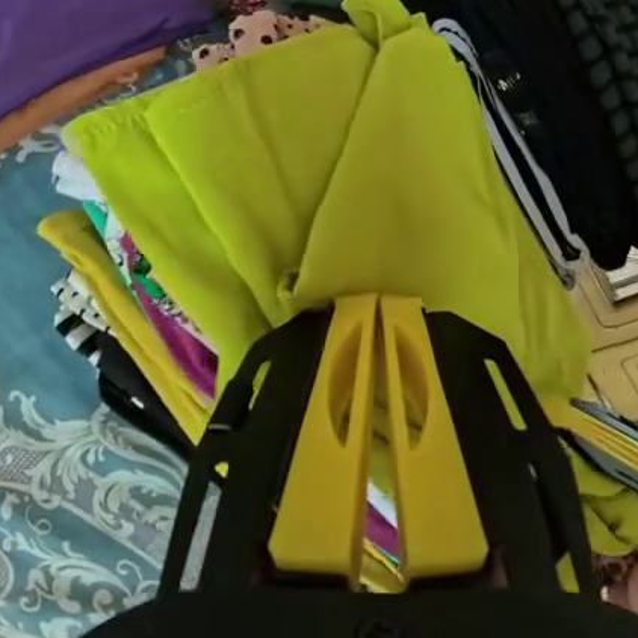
closest to lens, the spot at pixel (563, 215) or the spot at pixel (18, 244) - The spot at pixel (18, 244)
the spot at pixel (24, 102) depth value - 33.3cm
the spot at pixel (620, 192)-the spot at pixel (94, 566) closer to camera - The spot at pixel (94, 566)
the spot at pixel (26, 327) camera range - 34.1cm
the spot at pixel (602, 34) camera depth - 35.9cm
